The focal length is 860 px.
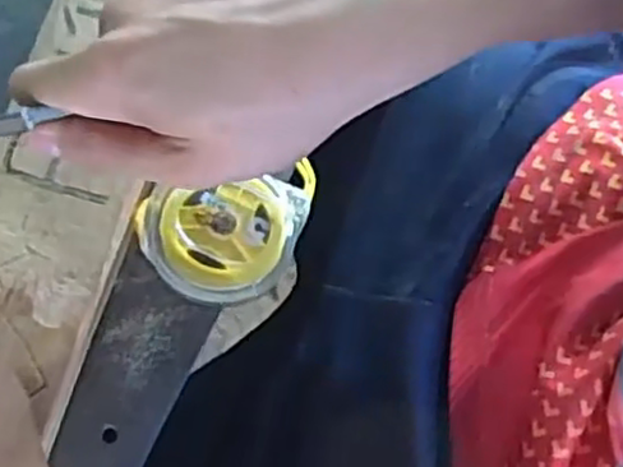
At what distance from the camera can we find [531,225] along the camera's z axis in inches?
16.79

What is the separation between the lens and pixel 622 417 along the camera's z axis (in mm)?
358

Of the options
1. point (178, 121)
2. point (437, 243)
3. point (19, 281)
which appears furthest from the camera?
point (437, 243)

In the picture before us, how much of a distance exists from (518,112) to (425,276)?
10.1 cm

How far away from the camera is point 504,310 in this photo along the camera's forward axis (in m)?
0.418

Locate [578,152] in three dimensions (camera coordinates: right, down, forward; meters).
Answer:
(0.129, -0.040, 0.426)

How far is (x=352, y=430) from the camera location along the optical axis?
432mm

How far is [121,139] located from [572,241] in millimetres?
224

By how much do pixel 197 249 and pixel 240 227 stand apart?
2.1cm

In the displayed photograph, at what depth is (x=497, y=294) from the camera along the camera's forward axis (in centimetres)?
42.4

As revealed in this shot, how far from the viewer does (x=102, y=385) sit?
386 mm

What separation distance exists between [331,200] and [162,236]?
11.1cm

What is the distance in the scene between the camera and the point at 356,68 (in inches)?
11.35

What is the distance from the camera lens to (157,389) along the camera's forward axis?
38.7 cm

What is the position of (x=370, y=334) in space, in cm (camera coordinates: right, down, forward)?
(2.9, 5.0, 44.1)

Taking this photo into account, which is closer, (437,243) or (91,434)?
(91,434)

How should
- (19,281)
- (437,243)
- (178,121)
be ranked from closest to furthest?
(178,121) → (19,281) → (437,243)

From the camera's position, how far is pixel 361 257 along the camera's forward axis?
447 mm

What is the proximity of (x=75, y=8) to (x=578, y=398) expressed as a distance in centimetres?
28.1

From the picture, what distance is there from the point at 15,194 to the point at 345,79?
0.539 ft

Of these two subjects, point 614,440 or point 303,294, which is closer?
point 614,440

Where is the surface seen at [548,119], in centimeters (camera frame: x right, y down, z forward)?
(12.2, -6.0, 45.1)

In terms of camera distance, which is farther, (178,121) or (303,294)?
(303,294)
